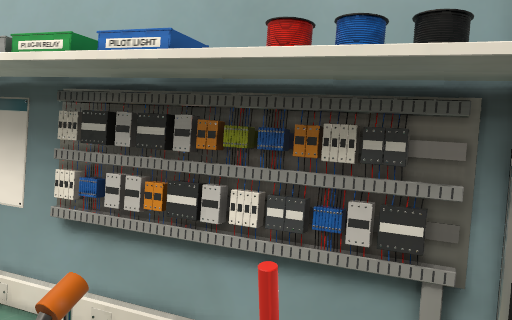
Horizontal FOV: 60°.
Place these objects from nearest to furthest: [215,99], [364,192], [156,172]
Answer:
[364,192] → [215,99] → [156,172]

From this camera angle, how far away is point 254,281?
1.07 metres

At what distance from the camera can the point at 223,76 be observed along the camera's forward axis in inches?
41.06

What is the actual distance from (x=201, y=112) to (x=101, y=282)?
568mm

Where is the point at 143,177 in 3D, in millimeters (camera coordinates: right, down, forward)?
(-289, 45, 1147)

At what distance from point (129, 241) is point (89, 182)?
0.633 feet

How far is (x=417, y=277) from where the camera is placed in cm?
88.4

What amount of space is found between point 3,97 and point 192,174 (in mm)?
732

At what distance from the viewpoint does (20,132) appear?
1380mm

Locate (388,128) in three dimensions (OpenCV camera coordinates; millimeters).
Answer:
(267, -63, 898)

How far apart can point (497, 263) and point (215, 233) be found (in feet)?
1.97

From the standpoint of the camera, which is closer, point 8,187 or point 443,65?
point 443,65

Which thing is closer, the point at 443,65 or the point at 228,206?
the point at 443,65

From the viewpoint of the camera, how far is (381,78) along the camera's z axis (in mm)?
912

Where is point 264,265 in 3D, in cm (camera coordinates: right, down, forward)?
(1.0, 12.3, 52.2)

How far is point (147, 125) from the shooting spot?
1131 millimetres

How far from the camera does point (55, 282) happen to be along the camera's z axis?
1.33 m

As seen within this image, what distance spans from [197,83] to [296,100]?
11.37 inches

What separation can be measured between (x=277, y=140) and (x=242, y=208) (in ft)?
0.58

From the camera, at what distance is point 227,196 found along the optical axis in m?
1.09

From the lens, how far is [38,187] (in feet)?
4.44

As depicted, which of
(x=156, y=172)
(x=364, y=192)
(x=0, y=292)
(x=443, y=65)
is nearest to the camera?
(x=443, y=65)

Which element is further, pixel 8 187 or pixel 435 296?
pixel 8 187
